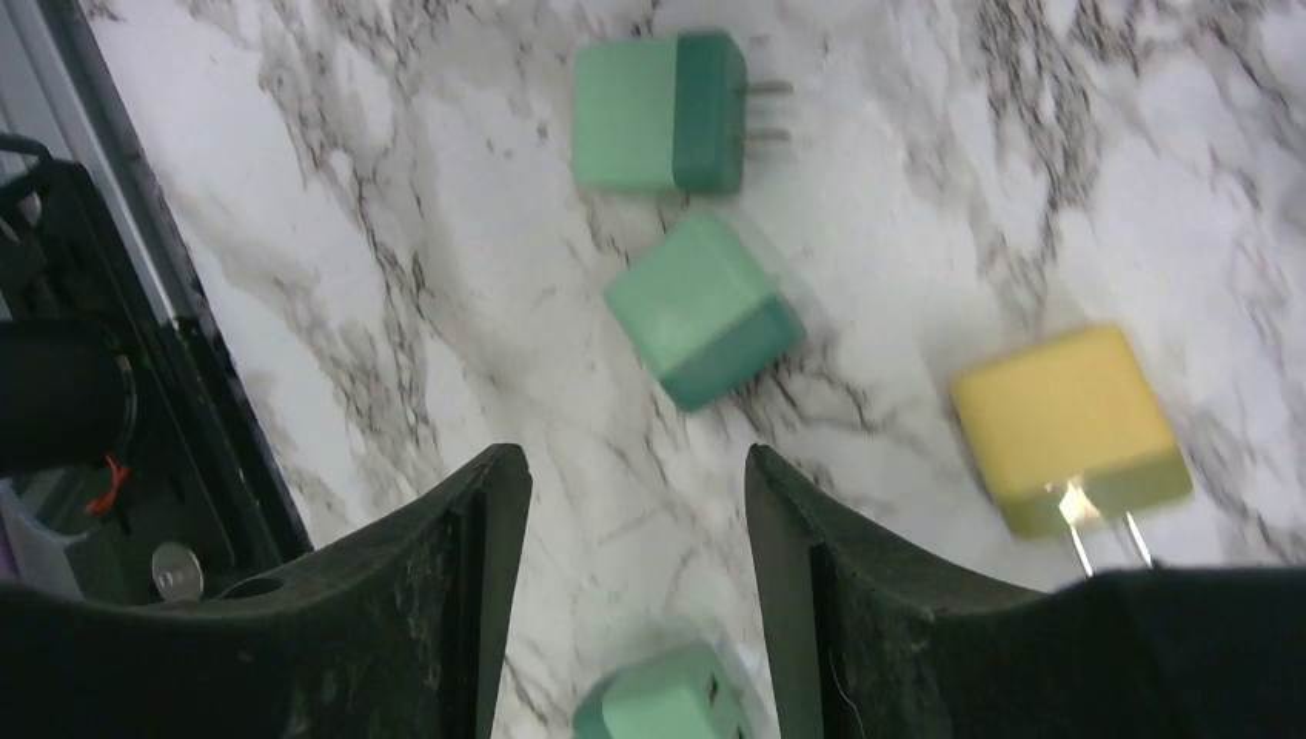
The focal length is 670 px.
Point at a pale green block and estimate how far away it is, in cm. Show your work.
Pixel: (622, 107)
Endpoints: (622, 188), (626, 42)
Apparent span = sqrt((626 - 622)**2 + (188 - 42)**2) = 146 px
Real span ~ 4.0 cm
Depth = focal length * real span / apparent span = 670 * 4.0 / 146 = 18.4 cm
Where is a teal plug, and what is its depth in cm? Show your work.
Pixel: (669, 699)
Endpoints: (592, 691), (733, 691)
Apparent span = 733 - 592 = 141 px
Real span ~ 4.6 cm
Depth = focal length * real span / apparent span = 670 * 4.6 / 141 = 21.9 cm
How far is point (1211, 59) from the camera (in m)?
0.163
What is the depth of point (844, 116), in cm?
19.2
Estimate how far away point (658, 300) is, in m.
0.189
